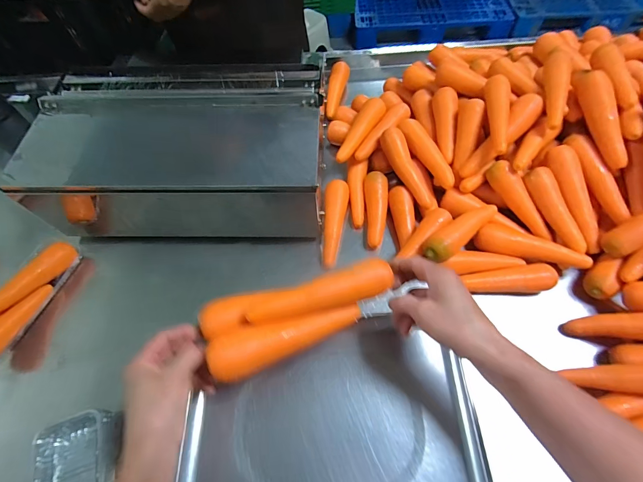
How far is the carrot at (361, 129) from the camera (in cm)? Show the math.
Opposite edges: (381, 99), (336, 160)
Physical size: about 15.6 cm
Apparent size = sqrt((381 - 336)^2 + (160 - 99)^2) = 76 px
Focal length: about 330 px
Distance from the camera = focal length * physical size / apparent size = 330 * 15.6 / 76 = 67.7 cm
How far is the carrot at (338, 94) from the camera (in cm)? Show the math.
Opposite edges: (343, 61), (327, 118)
Physical size: about 14.3 cm
Apparent size = sqrt((343 - 327)^2 + (118 - 61)^2) = 59 px
Distance from the camera = focal length * physical size / apparent size = 330 * 14.3 / 59 = 80.0 cm
